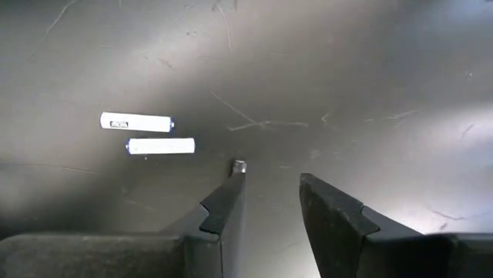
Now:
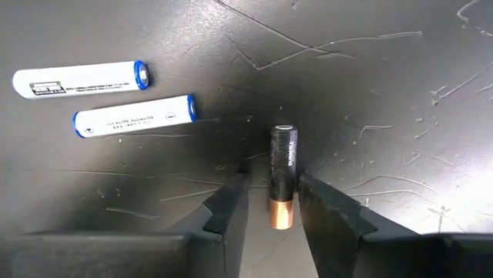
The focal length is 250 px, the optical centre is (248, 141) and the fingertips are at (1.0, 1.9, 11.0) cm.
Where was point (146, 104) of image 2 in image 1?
[170, 140]
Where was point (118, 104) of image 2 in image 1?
[154, 137]
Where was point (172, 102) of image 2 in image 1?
[185, 140]
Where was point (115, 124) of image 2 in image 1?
[151, 148]
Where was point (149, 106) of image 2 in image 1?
[172, 141]
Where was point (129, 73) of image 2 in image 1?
[167, 123]
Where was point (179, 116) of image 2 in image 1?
[187, 148]
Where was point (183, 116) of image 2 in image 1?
[190, 149]
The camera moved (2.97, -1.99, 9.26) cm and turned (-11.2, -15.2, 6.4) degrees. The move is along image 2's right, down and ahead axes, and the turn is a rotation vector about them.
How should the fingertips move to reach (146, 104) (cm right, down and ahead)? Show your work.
In image 1: (170, 140)
Lens distortion: small
With the camera's turn undone = (170, 140) rotated by (11.2, 15.2, -6.4) degrees = (236, 96)
Parallax in x = 236 - 146 = 90 px
Pixels from centre = 236 - 248 = -12 px
Depth = (focal length * move right - pixels from centre * move ahead) / parallax = (250 * 2.97 - (-12) * 9.26) / 90 = (742.5 - (-111.12)) / 90 = 853.62 / 90 = 9.5 cm
Right of the camera = (x - centre x) * depth / focal length = (146 - 248) * 9.5 / 250 = -3.9 cm
Down from the camera = (y - centre y) * depth / focal length = (104 - 141) * 9.5 / 250 = -1.4 cm
From the fingertips = (right, down, depth) - fingertips = (-3.9, -1.4, 9.5) - (1.0, 1.9, 11.0) = (-4.9, -3.3, -1.5) cm
Would the fingertips close on that exact spot? no
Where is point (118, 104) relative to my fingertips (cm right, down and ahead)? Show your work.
In image 1: (154, 137)
Lens distortion: small
With the camera's turn undone = (154, 137) rotated by (11.2, 15.2, -6.4) degrees = (221, 95)
Parallax in x = 221 - 118 = 103 px
Pixels from centre = 221 - 248 = -27 px
Depth = (focal length * move right - pixels from centre * move ahead) / parallax = (250 * 2.97 - (-27) * 9.26) / 103 = (742.5 - (-250.02)) / 103 = 992.52 / 103 = 9.6 cm
Right of the camera = (x - centre x) * depth / focal length = (118 - 248) * 9.6 / 250 = -5.0 cm
Down from the camera = (y - centre y) * depth / focal length = (104 - 141) * 9.6 / 250 = -1.4 cm
From the fingertips = (right, down, depth) - fingertips = (-5.0, -1.4, 9.6) - (1.0, 1.9, 11.0) = (-6.0, -3.3, -1.4) cm
Would the fingertips close on that exact spot? no
